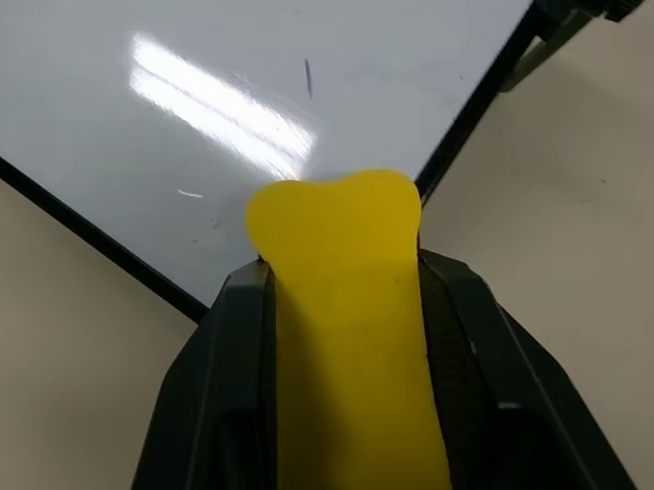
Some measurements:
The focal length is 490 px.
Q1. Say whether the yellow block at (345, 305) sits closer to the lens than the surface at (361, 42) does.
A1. yes

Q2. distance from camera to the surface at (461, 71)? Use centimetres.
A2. The depth is 10.9 cm.

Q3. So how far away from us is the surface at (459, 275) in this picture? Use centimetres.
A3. Approximately 8.4 cm.

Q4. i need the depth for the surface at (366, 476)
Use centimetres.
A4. Maybe 8.3 cm.

